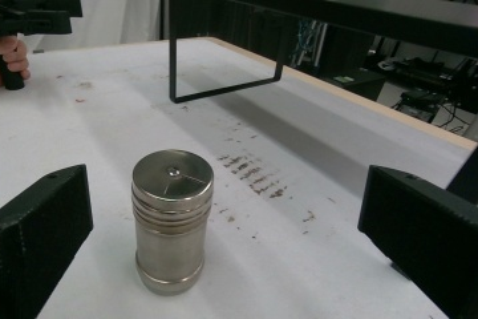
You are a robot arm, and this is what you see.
What's the small steel shaker seen at column 173, row 173's width in inches?
~1.4 in
Okay, and how long is the small steel shaker seen at column 173, row 173 in inches?
~3.3 in
Please tell me the depth of the small steel shaker seen at column 173, row 173 as seen from the camera. I need it in inches.
~5.6 in
